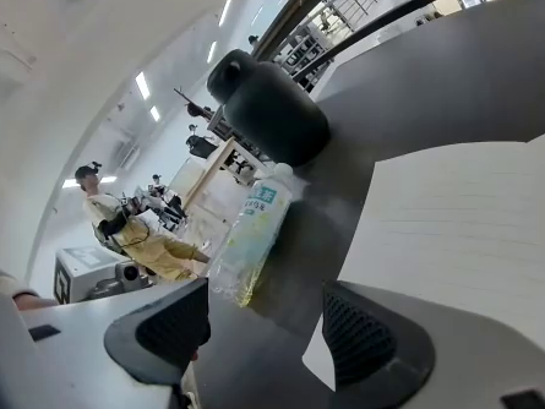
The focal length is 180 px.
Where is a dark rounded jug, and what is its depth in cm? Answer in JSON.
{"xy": [268, 110], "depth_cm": 27.6}
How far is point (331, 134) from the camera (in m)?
0.323
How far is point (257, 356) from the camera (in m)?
0.173
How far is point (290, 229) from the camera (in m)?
0.265
